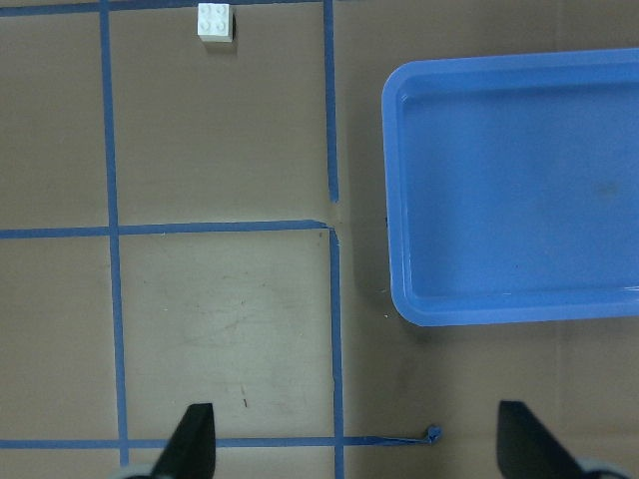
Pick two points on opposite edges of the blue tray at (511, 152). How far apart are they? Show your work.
Real size ≈ 26.4 cm
Opposite edges: (509, 56), (522, 321)
Size in pixels = √((522 − 509)² + (321 − 56)²) = 265 px
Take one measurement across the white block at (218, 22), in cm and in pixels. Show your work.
Real size ≈ 3.5 cm
Opposite edges: (198, 22), (232, 22)
Size in pixels = 232 − 198 = 34 px
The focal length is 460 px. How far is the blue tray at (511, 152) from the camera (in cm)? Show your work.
Distance from the camera = focal length × real size ÷ size in pixels = 460 × 26.4 ÷ 265 = 45.8 cm
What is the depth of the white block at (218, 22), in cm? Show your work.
Distance from the camera = focal length × real size ÷ size in pixels = 460 × 3.5 ÷ 34 = 47.4 cm
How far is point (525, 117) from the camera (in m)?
0.49
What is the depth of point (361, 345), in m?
0.51
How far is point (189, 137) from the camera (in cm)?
50.1
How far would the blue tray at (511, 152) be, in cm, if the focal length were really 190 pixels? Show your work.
Distance from the camera = focal length × real size ÷ size in pixels = 190 × 26.4 ÷ 265 = 18.9 cm
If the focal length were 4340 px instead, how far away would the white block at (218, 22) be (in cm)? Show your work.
Distance from the camera = focal length × real size ÷ size in pixels = 4340 × 3.5 ÷ 34 = 446.8 cm
